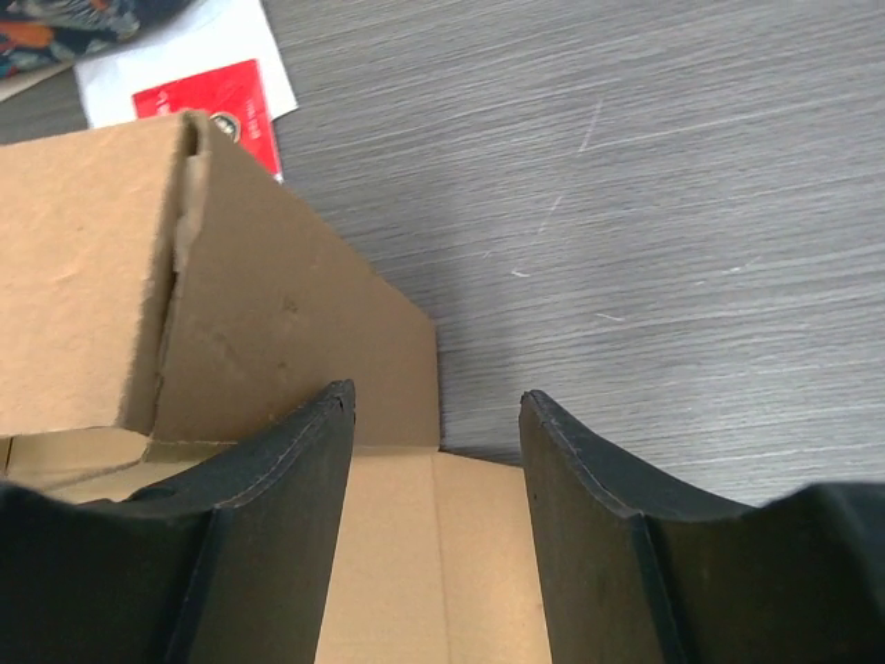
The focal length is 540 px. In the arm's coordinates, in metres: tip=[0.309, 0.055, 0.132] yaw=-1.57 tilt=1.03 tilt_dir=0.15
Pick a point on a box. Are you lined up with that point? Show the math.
Box: pixel (183, 303)
Spot straight below the gripper: (493, 402)
Gap right in the image ~ -0.033 m
Gap up in the image ~ 0.016 m
Image right, in the arm's axes = (cos(yaw), sin(yaw)) = (cos(-1.57), sin(-1.57)) = (0.001, -1.000)
Image up, in the arm's axes = (-sin(yaw), cos(yaw)) = (1.000, 0.001)
Move = gap right * image right + gap up * image up = -0.033 * (0.001, -1.000) + 0.016 * (1.000, 0.001) = (0.016, 0.033) m
Target = tip + move = (0.309, 0.055) + (0.016, 0.033) = (0.325, 0.088) m
Distance to move = sqrt(0.016**2 + 0.033**2) = 0.037 m
Lined up (within 0.02 m)? 0.037 >= 0.02, so no
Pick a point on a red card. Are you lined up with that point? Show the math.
Red card: pixel (228, 93)
Spot straight below the gripper: (493, 402)
Gap right in the image ~ -0.146 m
Gap up in the image ~ 0.169 m
Image right, in the arm's axes = (cos(yaw), sin(yaw)) = (cos(-1.57), sin(-1.57)) = (0.001, -1.000)
Image up, in the arm's axes = (-sin(yaw), cos(yaw)) = (1.000, 0.001)
Move = gap right * image right + gap up * image up = -0.146 * (0.001, -1.000) + 0.169 * (1.000, 0.001) = (0.169, 0.146) m
Target = tip + move = (0.309, 0.055) + (0.169, 0.146) = (0.478, 0.201) m
Distance to move = sqrt(0.169**2 + 0.146**2) = 0.223 m
Lined up (within 0.02 m)? 0.223 >= 0.02, so no
